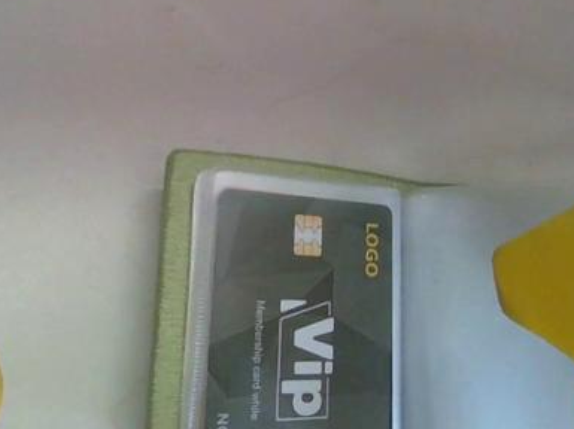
> To get my fingers lined up with the card holder @ x=161, y=353, which way and how far do I move sideways? Give it in millimetres. Format: JSON Count right as positive.
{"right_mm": -32}
> How far ahead of your fingertips is the card holder @ x=161, y=353, counting only the way the gripper faces? Give it in millimetres. Format: JSON
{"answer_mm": 41}
